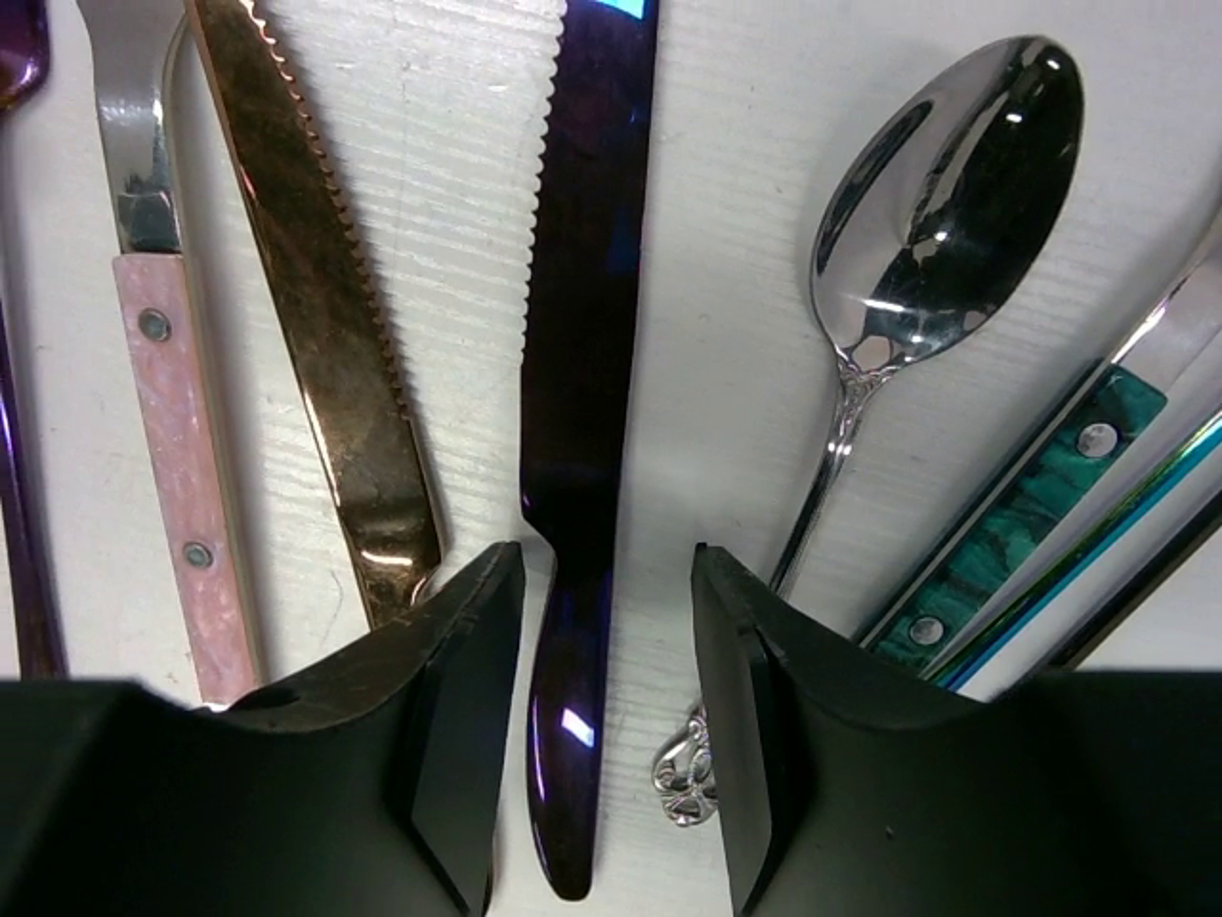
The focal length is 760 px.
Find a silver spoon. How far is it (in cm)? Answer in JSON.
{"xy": [940, 218], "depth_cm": 10.8}
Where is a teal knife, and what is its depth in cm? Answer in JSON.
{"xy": [1110, 409], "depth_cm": 12.7}
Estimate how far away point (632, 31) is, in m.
0.117
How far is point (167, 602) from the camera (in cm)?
16.2
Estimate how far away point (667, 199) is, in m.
0.127
